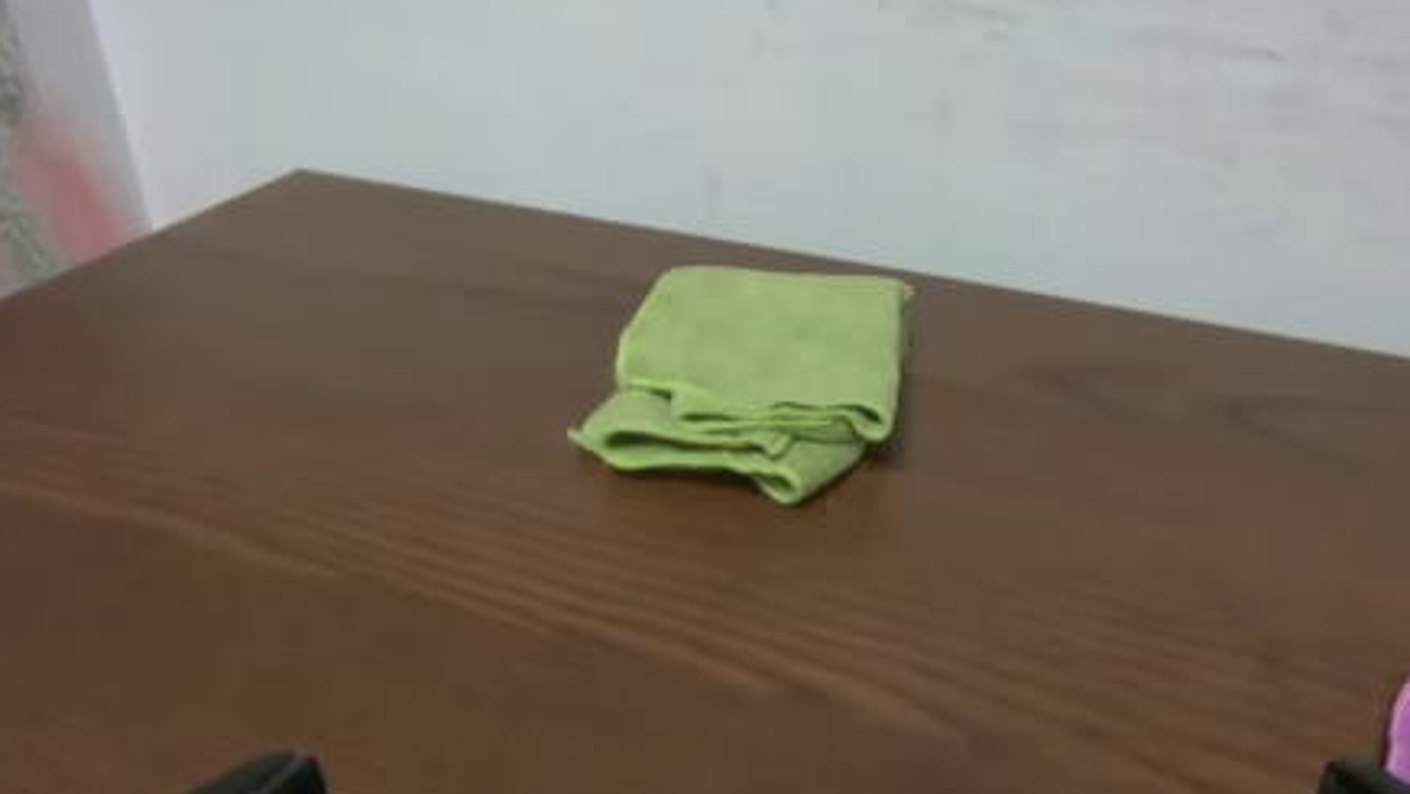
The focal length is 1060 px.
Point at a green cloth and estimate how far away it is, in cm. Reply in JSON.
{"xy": [760, 351], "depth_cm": 45.1}
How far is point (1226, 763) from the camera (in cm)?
32.3
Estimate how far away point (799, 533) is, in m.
0.410
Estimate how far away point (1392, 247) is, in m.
0.570
